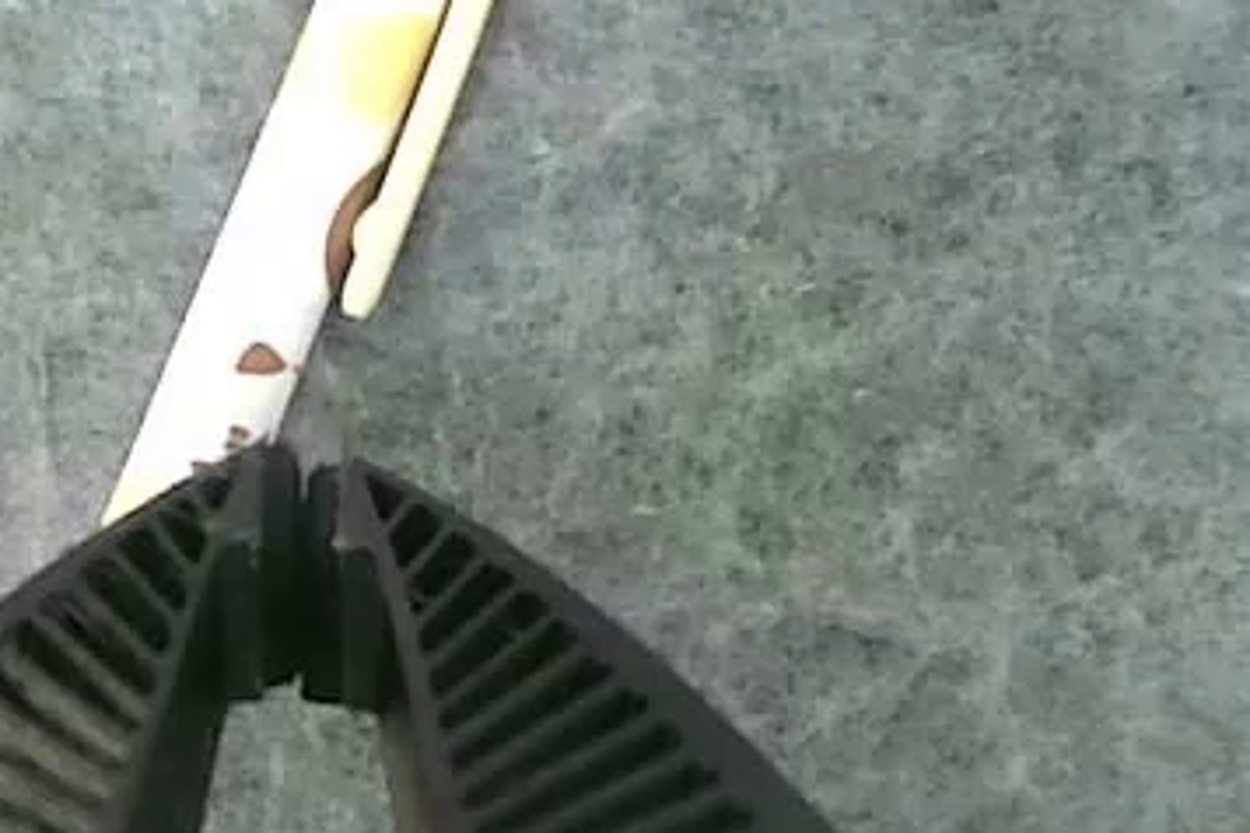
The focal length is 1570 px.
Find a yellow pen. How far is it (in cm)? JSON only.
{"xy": [362, 152], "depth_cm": 14.1}
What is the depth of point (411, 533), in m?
0.12
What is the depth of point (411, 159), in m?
0.14
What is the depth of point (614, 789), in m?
0.09
